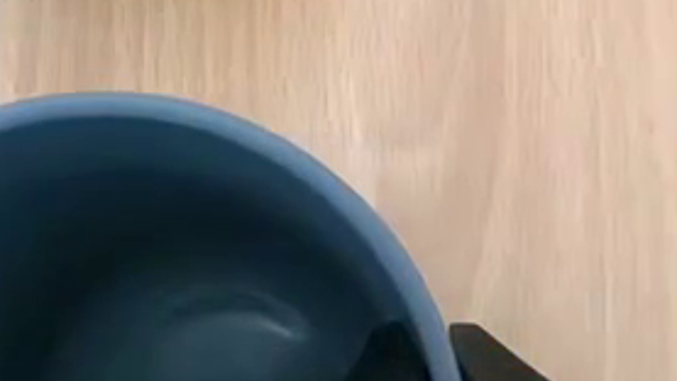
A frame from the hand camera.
Prompt: Tell me the distance from the camera to the grey-blue mug near (84, 367). Give it in cm.
Response: 14.1

Prompt: Please tell me the depth of point (323, 262) as seen from the camera. Give it in cm.
Response: 13.0

Prompt: whether point (658, 147) is farther from the viewer than point (91, 372)
Reply YES or NO.
Response: YES

Prompt: What is the distance between the camera and point (265, 186) in cm?
Response: 10.7

Prompt: From where this photo was taken, how far away is point (580, 218) in cm?
Response: 18.2

